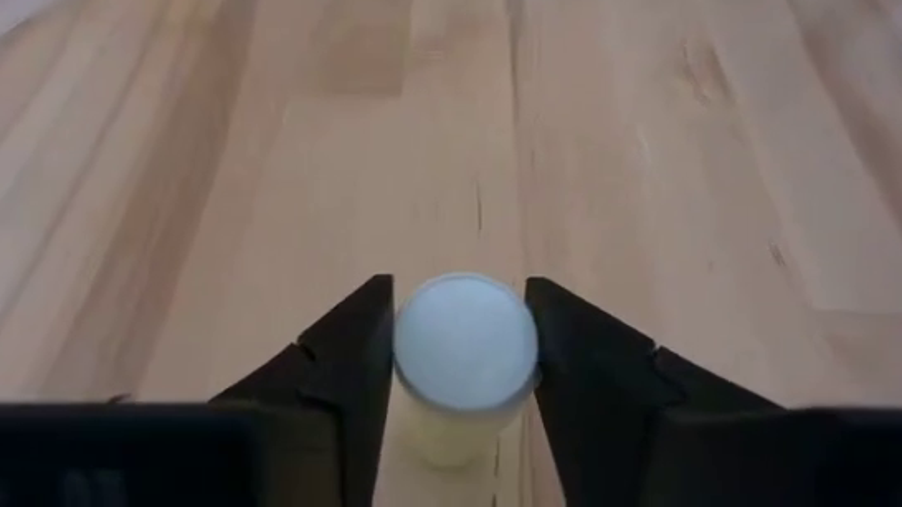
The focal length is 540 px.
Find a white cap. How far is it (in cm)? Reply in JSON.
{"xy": [466, 336], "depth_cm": 9.4}
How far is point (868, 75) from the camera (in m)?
0.237
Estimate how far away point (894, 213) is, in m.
0.193
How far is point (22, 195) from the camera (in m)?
0.193
